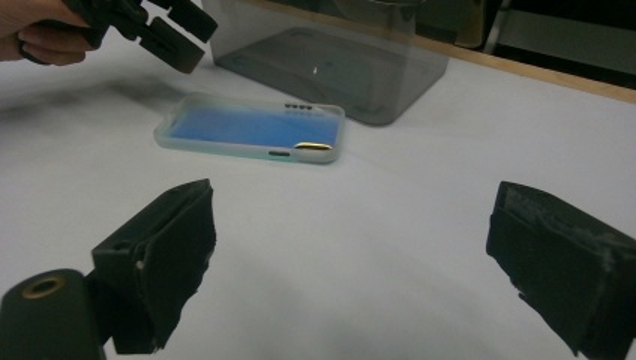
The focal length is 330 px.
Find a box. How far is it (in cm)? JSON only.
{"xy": [326, 48], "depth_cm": 26.5}
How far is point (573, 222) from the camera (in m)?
0.066
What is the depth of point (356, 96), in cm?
27.3
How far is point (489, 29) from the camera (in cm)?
152.0
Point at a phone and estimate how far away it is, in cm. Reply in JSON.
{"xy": [285, 131], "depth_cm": 27.6}
